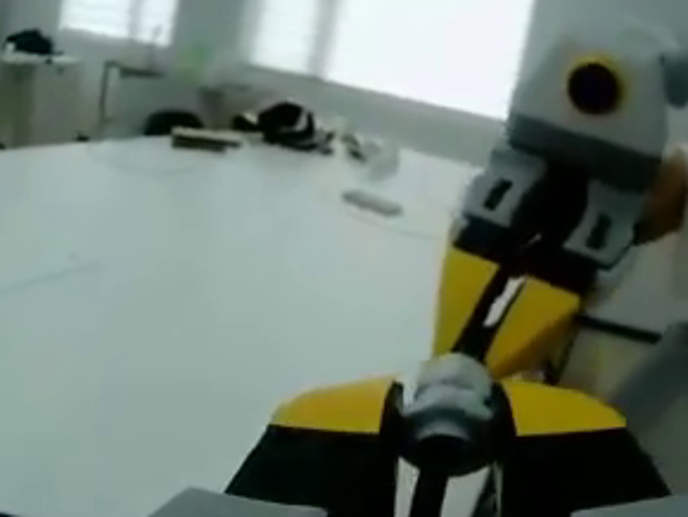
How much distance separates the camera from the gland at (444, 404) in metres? 0.105 metres.
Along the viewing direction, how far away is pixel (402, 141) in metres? 2.547 metres.
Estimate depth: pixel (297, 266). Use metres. 0.825 metres.
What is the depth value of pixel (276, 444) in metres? 0.085 metres.
